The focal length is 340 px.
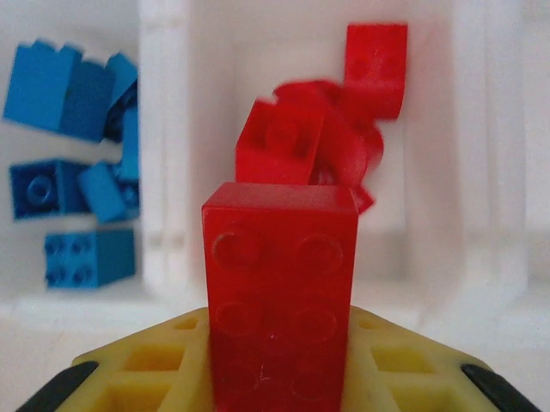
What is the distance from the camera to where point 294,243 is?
6.7 centimetres

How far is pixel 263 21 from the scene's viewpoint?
7.21 inches

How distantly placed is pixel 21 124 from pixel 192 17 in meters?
0.098

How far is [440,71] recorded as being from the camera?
13.4 cm

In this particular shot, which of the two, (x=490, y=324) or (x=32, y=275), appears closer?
(x=490, y=324)

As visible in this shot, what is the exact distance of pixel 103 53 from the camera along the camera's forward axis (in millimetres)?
196

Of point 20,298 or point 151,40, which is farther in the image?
point 20,298

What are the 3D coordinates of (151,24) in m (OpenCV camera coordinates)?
(-0.049, -0.074, 0.136)

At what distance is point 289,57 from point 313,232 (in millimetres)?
165

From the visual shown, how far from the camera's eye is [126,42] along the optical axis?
19.2 cm

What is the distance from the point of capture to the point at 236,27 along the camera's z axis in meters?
0.186

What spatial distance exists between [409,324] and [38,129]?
196 millimetres

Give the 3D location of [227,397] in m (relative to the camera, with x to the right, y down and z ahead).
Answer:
(-0.011, 0.046, 0.081)

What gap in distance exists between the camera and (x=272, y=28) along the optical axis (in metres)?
0.191

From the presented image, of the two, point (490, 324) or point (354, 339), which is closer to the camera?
point (354, 339)

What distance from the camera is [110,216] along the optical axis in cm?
18.7

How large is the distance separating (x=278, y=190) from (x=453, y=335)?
0.127 meters
